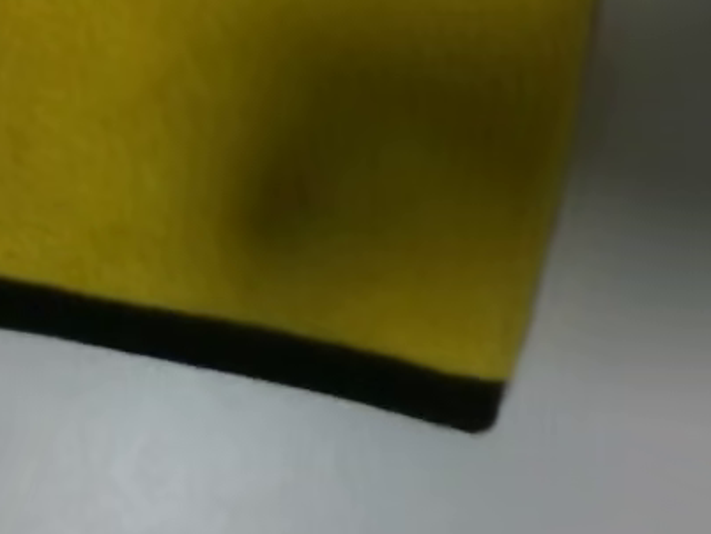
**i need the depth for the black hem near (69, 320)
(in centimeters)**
19.4 cm.

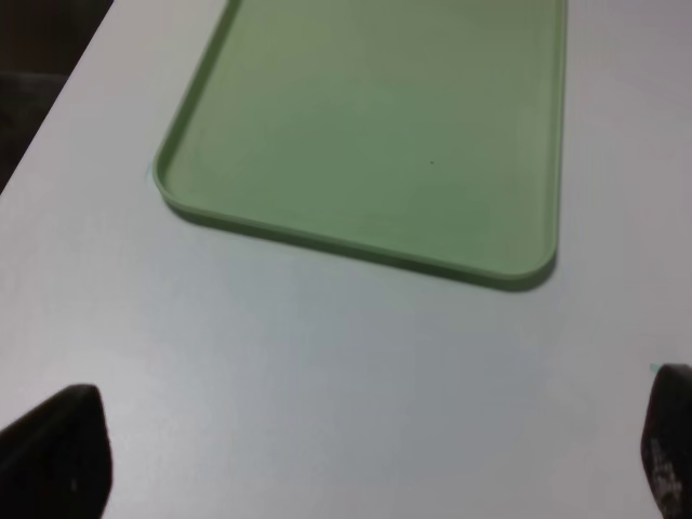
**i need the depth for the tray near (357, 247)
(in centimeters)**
40.3 cm.

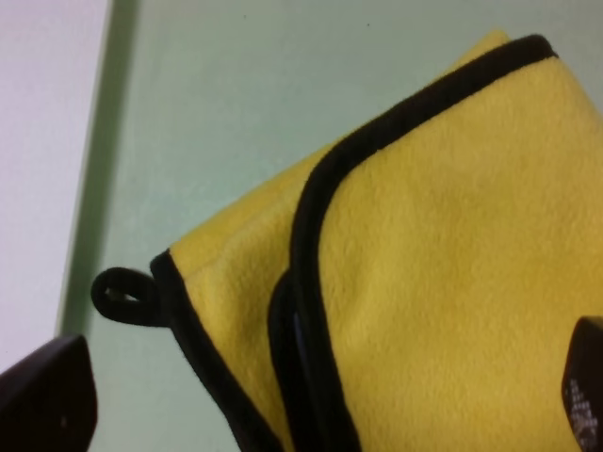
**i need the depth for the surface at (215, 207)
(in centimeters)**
23.2 cm.

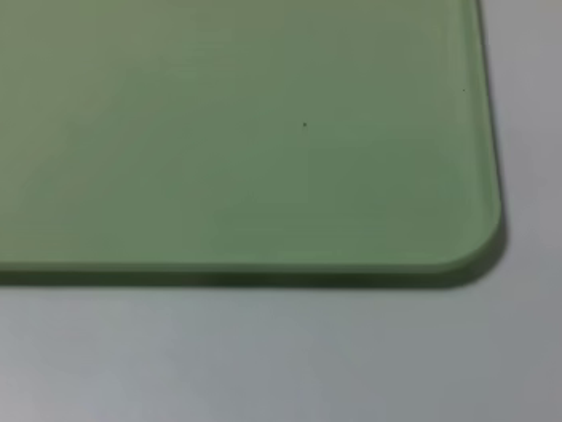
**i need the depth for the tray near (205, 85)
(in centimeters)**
46.5 cm.

